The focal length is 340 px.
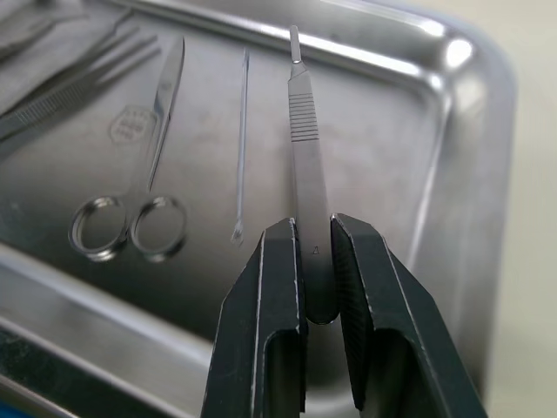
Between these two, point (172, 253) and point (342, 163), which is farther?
point (342, 163)

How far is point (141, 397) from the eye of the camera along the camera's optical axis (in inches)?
3.20

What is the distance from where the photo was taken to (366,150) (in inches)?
5.50

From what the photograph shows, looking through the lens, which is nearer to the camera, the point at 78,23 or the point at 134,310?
the point at 134,310

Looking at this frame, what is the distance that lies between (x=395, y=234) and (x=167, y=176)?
8.8 cm

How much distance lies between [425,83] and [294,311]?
0.452 feet

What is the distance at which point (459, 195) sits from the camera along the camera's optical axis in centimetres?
11.7

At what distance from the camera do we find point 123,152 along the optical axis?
0.456ft

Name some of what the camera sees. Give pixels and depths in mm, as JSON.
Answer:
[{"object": "slim scalpel handle", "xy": [307, 149], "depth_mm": 108}, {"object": "metal tray", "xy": [452, 131], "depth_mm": 140}, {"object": "scissors", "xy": [139, 191], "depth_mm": 127}]

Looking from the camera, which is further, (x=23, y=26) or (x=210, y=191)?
(x=23, y=26)

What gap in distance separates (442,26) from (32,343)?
0.186 m

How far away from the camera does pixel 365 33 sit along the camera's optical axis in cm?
15.7

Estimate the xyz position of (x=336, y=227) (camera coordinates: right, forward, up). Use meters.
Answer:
(0.015, 0.088, -0.006)

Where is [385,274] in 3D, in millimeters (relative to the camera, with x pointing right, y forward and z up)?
(21, 67, -14)

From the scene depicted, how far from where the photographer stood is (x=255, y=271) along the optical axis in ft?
0.234

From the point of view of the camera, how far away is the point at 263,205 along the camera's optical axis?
0.124 meters

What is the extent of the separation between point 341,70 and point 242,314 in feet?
0.458

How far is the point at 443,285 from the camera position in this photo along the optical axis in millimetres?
103
